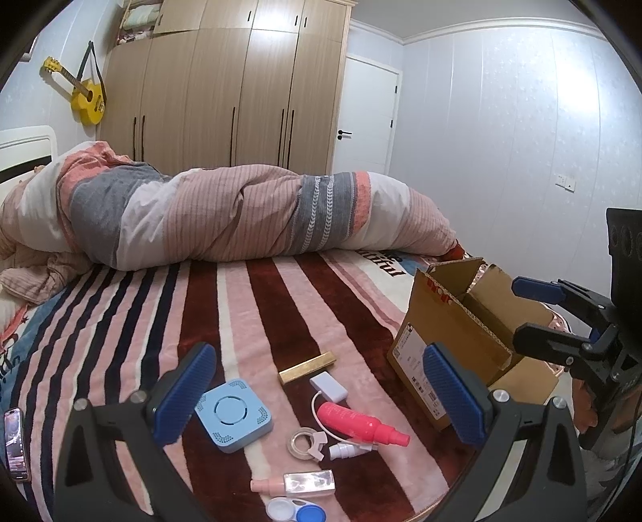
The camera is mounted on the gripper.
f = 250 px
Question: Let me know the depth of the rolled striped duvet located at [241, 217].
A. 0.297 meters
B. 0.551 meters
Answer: B.

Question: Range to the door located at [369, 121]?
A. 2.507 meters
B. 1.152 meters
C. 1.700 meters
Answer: A.

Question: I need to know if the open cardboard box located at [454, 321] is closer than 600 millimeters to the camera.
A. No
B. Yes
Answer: B.

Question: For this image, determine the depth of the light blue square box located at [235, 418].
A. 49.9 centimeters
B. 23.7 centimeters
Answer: B.

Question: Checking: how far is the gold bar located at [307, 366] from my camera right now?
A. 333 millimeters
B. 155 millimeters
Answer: A.

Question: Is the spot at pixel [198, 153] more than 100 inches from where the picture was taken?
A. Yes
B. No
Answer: B.

